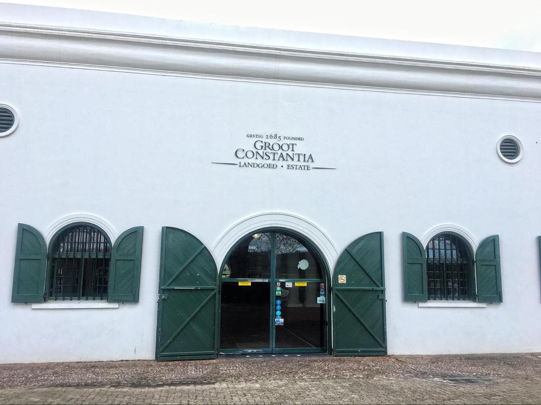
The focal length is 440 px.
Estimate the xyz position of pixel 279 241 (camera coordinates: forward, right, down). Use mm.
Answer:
(8492, 178, 761)

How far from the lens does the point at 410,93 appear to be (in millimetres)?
9109

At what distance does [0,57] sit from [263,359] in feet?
23.8

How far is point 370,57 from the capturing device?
8664mm

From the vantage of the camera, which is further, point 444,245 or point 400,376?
point 444,245

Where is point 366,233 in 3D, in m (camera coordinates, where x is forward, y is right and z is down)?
(8.59, 1.89, 0.61)

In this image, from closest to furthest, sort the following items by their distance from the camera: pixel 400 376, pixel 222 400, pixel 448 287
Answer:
pixel 222 400, pixel 400 376, pixel 448 287

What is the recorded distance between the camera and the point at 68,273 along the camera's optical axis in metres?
7.75

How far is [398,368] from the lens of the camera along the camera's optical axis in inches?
298

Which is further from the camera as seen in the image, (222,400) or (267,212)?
(267,212)

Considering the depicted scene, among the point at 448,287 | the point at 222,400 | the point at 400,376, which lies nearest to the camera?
the point at 222,400

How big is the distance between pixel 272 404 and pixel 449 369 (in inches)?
143

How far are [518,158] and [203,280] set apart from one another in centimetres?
709

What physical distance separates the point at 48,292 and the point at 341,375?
17.1 feet

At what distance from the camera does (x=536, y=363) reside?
8055 mm

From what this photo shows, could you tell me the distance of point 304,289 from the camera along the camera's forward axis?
8484 millimetres

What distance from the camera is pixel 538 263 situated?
909 centimetres

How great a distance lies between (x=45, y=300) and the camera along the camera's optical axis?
755 cm

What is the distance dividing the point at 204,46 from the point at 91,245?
13.8 feet

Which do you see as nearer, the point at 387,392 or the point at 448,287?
the point at 387,392

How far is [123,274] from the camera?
7691mm

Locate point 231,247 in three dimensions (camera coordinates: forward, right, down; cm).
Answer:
(812, -73, 85)

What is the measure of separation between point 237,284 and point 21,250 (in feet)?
12.5
